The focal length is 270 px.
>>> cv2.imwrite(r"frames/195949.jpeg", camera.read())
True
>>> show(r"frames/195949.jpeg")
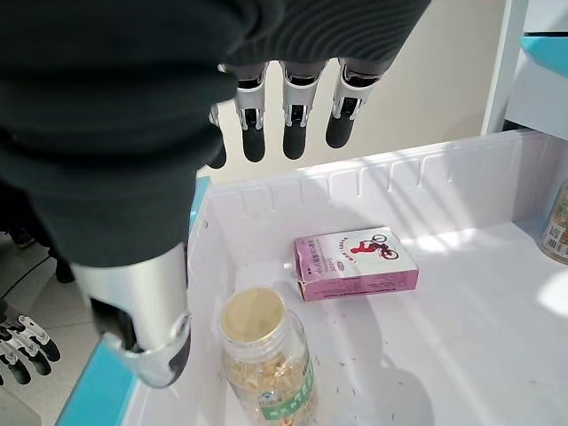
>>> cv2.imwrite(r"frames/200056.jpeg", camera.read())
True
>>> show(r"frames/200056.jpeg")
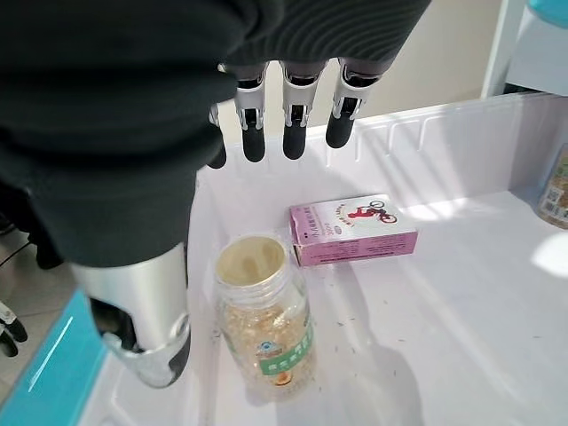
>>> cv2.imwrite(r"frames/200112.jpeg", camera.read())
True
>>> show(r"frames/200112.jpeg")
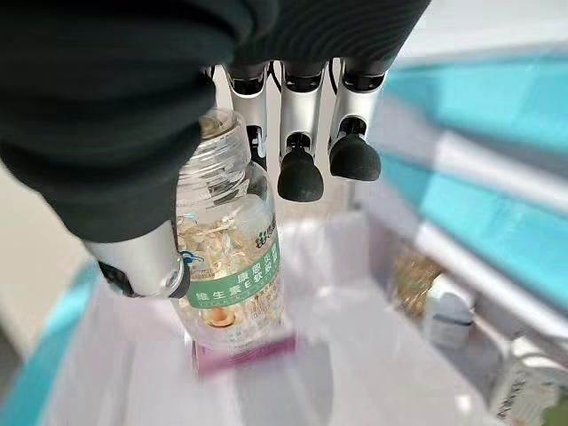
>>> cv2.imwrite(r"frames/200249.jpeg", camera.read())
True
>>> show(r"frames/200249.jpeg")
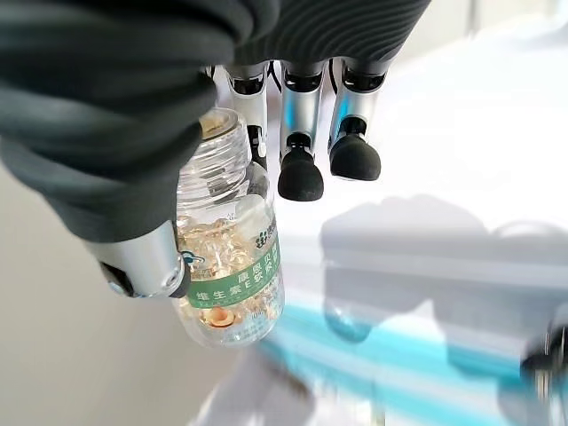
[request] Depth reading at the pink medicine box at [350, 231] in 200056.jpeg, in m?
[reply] 0.257
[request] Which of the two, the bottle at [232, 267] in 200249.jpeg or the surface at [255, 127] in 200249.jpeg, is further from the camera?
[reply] surface at [255, 127] in 200249.jpeg
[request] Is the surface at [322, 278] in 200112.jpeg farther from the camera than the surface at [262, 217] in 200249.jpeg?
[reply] yes
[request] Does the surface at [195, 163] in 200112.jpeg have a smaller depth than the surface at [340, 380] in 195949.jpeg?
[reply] yes
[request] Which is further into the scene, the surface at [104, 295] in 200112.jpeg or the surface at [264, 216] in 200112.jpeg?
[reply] surface at [104, 295] in 200112.jpeg
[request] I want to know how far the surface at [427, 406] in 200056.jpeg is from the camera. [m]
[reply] 0.160
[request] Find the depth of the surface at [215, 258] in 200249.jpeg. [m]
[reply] 0.104
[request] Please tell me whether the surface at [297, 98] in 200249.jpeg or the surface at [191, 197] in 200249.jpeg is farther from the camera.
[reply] surface at [297, 98] in 200249.jpeg
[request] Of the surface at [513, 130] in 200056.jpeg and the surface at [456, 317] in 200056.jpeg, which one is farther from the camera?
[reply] surface at [513, 130] in 200056.jpeg
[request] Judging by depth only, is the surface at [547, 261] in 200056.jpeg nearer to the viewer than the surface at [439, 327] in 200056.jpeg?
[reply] no
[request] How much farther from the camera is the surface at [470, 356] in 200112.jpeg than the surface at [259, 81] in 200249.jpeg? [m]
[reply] 0.152
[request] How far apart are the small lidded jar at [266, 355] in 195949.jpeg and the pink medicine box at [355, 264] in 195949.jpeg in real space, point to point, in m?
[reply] 0.150
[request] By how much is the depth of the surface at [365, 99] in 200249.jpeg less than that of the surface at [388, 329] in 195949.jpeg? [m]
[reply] 0.124
